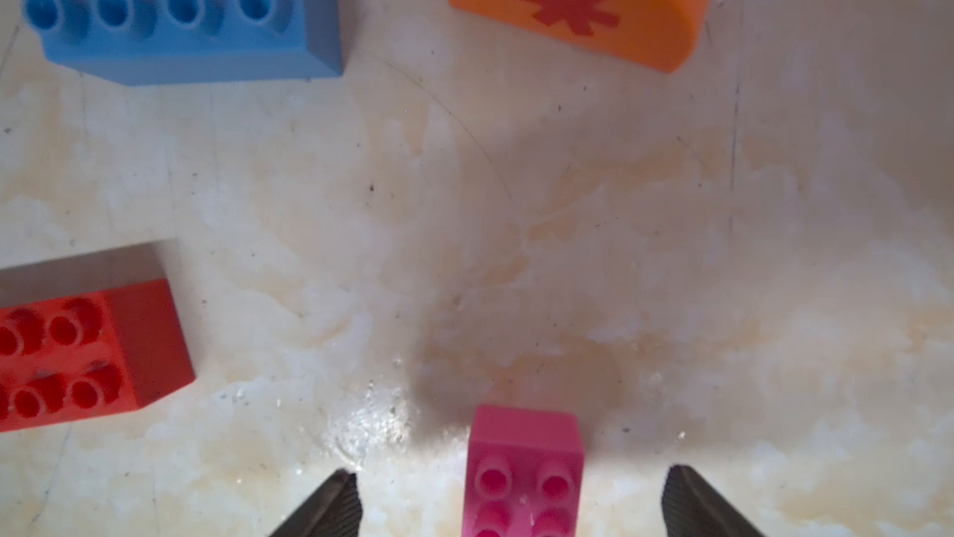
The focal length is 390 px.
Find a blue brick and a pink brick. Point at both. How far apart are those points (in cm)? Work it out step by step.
Blue brick: at (140, 10), depth ≈ 9.3 cm
Pink brick: at (524, 467), depth ≈ 10.8 cm
Offset in the image plane ≈ 14.3 cm
Depth offset = 10.8 - 9.3 = 1.5 cm
Straight-line distance = √(offset in the image plane² + depth offset²) = √(14.3² + 1.5²) = 14.4 cm
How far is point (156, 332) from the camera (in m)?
0.117
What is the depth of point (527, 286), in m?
0.122
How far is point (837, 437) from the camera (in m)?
0.127
